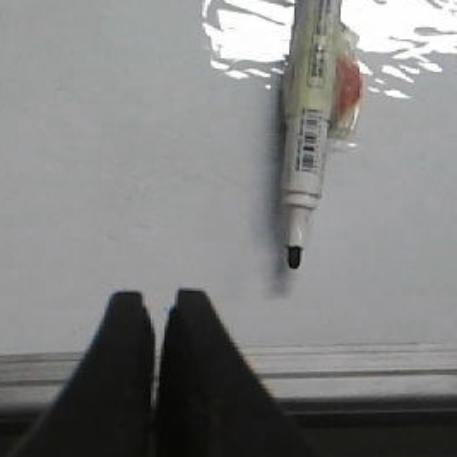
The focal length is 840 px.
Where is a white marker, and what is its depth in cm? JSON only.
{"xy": [320, 86], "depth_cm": 30.7}
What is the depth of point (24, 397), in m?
0.28
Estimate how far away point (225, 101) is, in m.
0.33
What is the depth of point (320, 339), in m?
0.30
